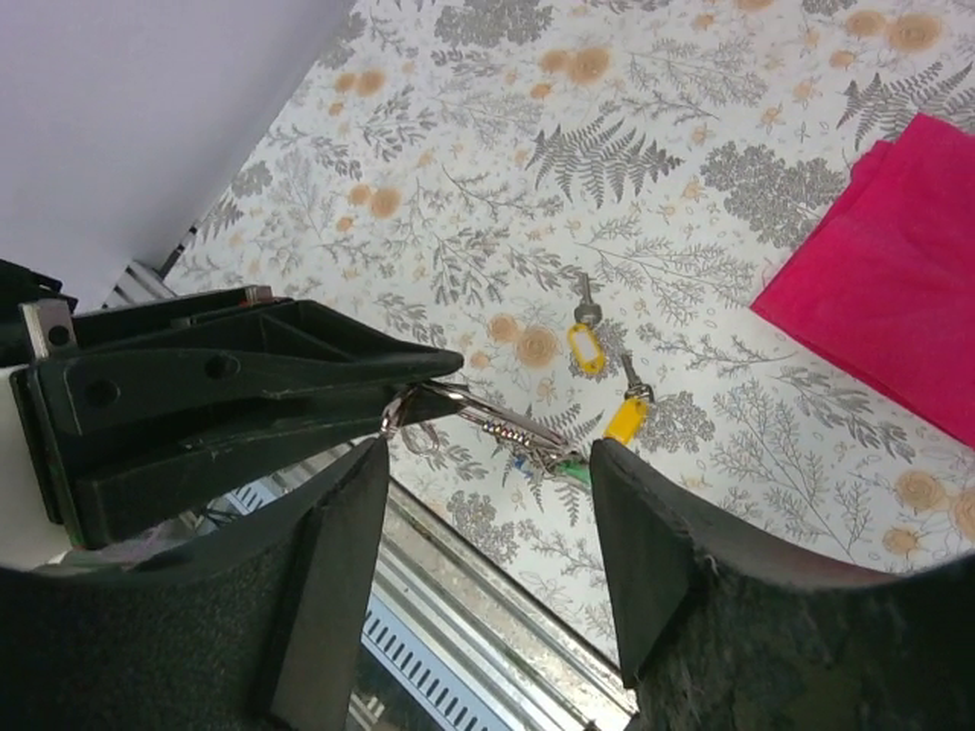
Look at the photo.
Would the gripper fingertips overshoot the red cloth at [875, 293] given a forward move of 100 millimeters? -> no
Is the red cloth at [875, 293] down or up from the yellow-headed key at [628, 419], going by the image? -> up
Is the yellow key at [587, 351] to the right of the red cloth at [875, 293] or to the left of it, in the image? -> left
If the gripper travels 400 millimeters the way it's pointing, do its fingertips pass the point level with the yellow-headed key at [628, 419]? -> yes
